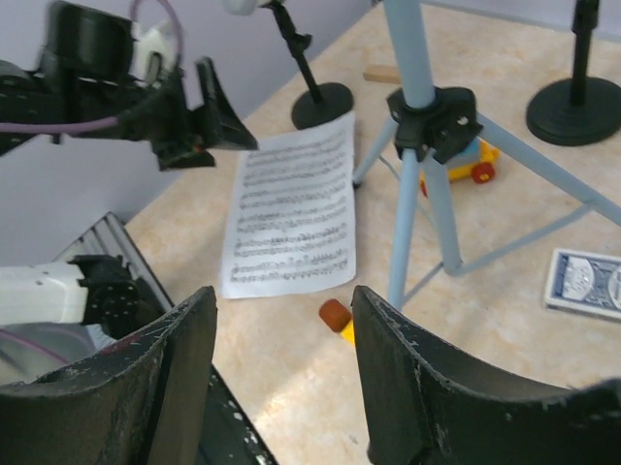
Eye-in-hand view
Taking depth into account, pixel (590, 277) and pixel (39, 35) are 76 centimetres apart.
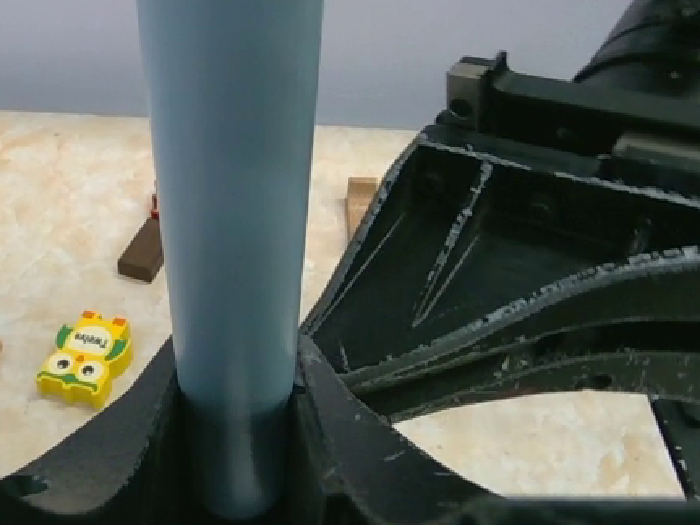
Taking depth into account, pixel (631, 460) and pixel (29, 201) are 52 centimetres apart.
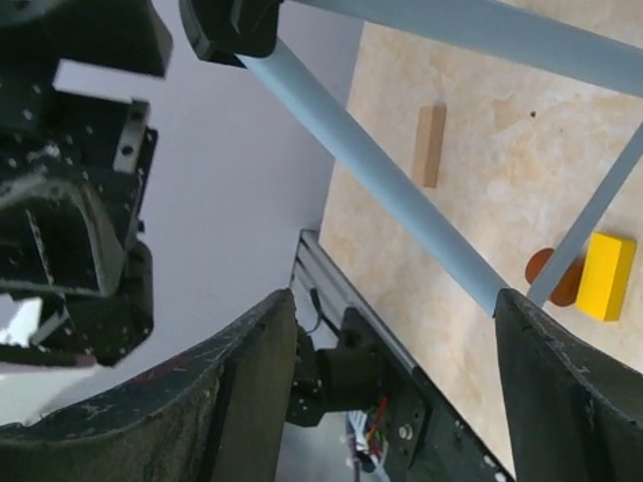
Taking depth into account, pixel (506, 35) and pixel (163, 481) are 20 centimetres apart.
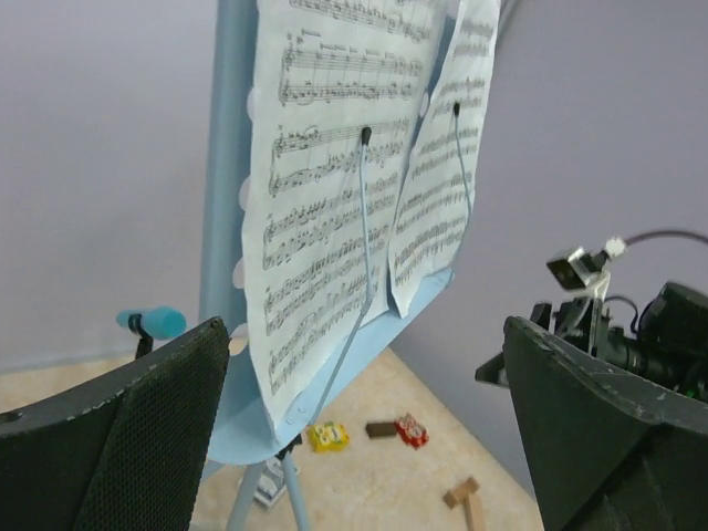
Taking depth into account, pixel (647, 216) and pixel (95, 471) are 94 centimetres apart.
